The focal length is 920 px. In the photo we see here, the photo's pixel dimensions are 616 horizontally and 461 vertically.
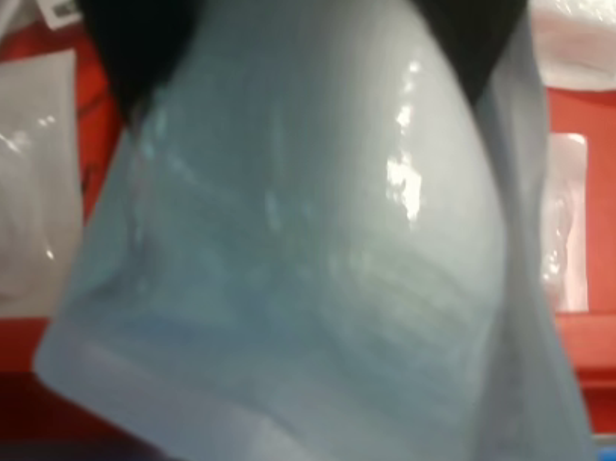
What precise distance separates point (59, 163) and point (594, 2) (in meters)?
0.209

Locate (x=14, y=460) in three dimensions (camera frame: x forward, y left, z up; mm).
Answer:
(306, 98, -77)

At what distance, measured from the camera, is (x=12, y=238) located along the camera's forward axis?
1.087 ft

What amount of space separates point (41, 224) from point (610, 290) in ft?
0.671

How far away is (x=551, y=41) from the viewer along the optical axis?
36.1 centimetres

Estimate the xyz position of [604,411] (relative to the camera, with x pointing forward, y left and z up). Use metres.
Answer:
(0.308, -0.097, -0.059)

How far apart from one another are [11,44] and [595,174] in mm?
232

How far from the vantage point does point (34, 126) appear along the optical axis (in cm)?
35.2

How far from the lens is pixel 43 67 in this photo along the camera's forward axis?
361mm

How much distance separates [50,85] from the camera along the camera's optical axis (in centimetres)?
35.9

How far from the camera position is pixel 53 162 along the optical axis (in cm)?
34.6

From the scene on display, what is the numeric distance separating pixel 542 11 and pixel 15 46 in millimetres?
205

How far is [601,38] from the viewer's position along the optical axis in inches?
13.94

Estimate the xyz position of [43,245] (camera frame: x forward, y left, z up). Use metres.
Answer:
(0.332, 0.096, -0.005)

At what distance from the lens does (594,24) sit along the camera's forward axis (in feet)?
1.153

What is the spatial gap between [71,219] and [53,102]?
0.051 m

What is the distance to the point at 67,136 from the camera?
0.352 meters

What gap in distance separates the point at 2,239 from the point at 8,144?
40 mm
